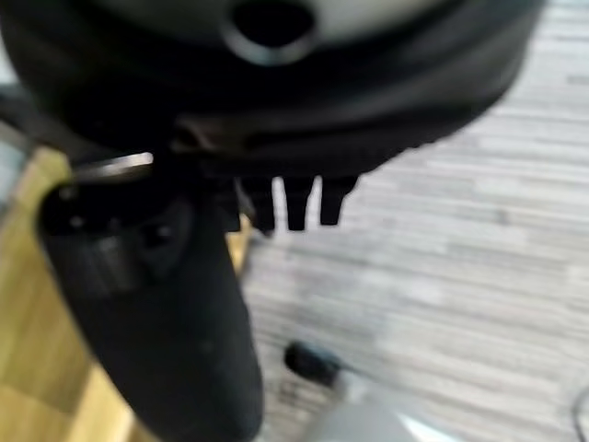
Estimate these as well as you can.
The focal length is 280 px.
Estimate how far from the lens point column 441, row 393 is. Looks like 19.9 inches.
How far off is point column 263, row 316 from whoever took this picture? Estimated at 24.3 inches.
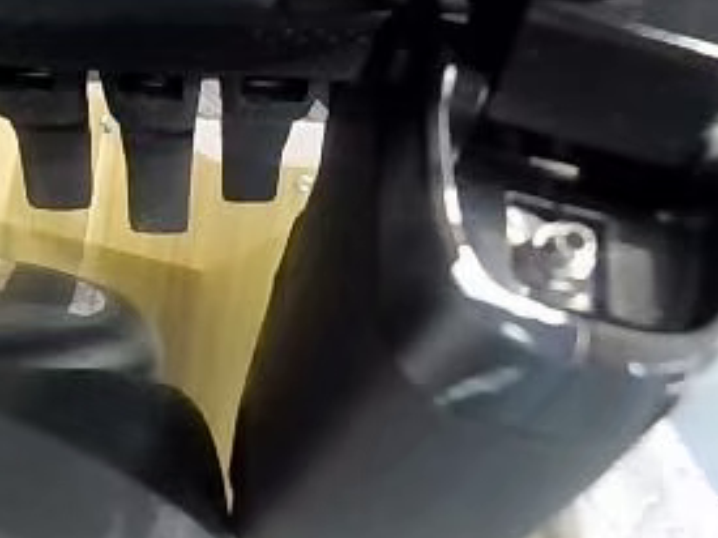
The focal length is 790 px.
Estimate how far from the lens point column 314, row 37 is. Looks like 3.0 inches.
How far off is point column 30, row 458 from whoever took this picture? Estimated at 4.2 inches.
